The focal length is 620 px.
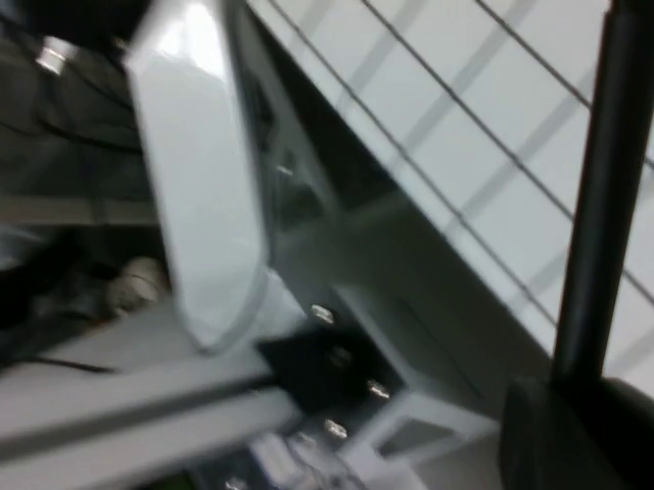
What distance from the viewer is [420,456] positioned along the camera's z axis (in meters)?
0.398

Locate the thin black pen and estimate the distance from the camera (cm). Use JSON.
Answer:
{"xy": [601, 193], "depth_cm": 8.6}

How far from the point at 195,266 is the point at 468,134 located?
0.808 feet

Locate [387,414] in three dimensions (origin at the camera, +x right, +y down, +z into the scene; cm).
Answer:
(3.4, 8.5, 33.6)

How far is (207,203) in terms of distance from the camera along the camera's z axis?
0.446 metres

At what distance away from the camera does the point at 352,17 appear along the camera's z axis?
0.334 m

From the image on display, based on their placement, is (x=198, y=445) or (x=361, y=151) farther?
(x=361, y=151)

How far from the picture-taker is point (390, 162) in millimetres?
336

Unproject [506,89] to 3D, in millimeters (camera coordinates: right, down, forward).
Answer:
(84, -79, 289)

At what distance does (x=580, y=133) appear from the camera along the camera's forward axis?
0.273m

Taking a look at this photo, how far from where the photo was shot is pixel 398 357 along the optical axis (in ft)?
1.132

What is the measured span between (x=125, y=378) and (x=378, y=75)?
198 millimetres

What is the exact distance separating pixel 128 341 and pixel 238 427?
268 millimetres

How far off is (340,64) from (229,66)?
0.092 metres

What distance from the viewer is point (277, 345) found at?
0.322 m

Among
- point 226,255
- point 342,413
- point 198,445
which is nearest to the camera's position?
point 198,445

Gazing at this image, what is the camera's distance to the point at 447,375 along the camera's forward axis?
37.2 cm

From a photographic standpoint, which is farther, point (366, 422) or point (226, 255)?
point (226, 255)
